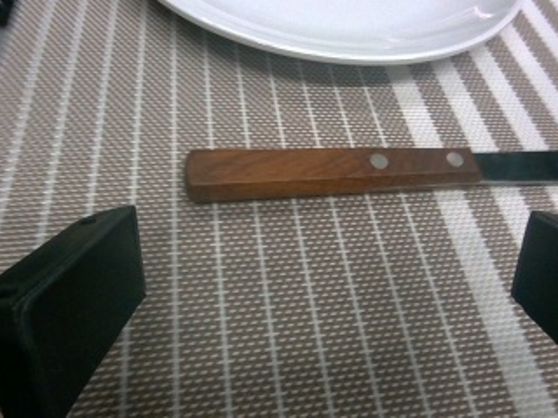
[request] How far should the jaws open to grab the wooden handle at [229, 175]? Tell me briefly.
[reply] Just about 16 mm.
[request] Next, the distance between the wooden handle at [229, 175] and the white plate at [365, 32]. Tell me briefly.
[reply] Looks like 102 mm.
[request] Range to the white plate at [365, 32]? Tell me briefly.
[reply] It's about 172 mm away.
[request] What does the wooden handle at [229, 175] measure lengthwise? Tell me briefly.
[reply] Estimated 101 mm.
